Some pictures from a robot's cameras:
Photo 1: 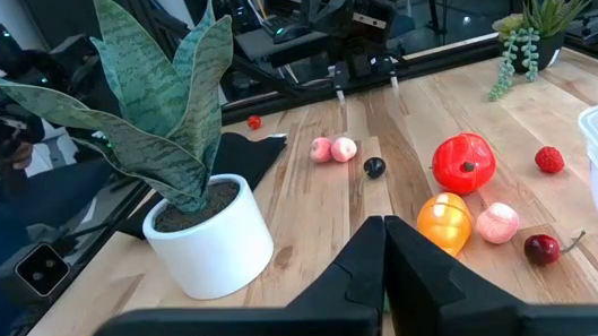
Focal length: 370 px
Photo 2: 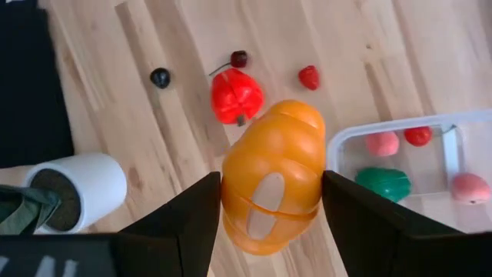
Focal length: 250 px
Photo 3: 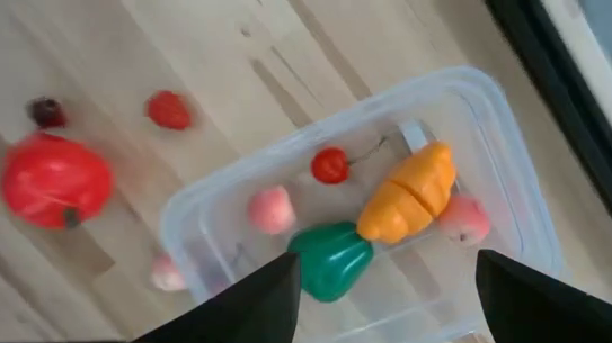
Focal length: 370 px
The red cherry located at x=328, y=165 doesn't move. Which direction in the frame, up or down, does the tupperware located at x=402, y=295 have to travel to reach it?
up
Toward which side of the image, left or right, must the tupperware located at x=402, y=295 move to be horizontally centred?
left
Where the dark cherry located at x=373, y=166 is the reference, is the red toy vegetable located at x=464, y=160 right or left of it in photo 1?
right
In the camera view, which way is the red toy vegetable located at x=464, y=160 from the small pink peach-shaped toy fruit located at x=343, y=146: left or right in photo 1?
right
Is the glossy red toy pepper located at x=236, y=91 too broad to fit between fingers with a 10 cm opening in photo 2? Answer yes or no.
no
